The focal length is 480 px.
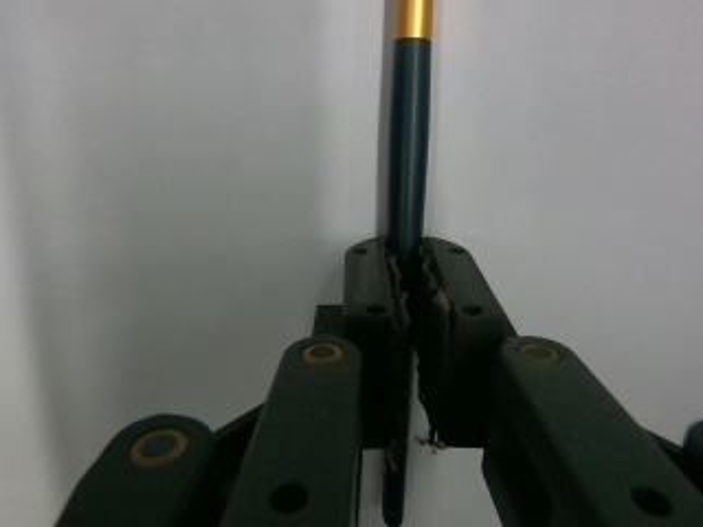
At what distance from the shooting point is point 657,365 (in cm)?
11.4

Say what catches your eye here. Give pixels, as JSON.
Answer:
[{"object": "gold band", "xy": [414, 18]}]

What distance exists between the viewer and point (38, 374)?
4.75 inches

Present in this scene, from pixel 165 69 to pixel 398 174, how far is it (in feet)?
0.182

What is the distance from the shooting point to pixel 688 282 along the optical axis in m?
0.109

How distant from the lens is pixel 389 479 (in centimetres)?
10.9

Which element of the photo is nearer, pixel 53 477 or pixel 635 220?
pixel 635 220

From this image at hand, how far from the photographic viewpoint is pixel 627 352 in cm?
11.4

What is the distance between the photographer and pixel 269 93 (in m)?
0.104

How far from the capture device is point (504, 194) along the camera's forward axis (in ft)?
0.349

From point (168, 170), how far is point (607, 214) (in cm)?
10.0

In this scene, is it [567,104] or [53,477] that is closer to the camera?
[567,104]

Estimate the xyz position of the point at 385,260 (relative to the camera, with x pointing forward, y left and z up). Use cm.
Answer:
(9.2, -0.7, 0.1)

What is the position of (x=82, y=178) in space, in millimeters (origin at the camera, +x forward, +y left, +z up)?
(109, 61, 19)

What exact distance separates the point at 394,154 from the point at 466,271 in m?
0.032

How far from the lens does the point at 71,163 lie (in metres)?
0.109
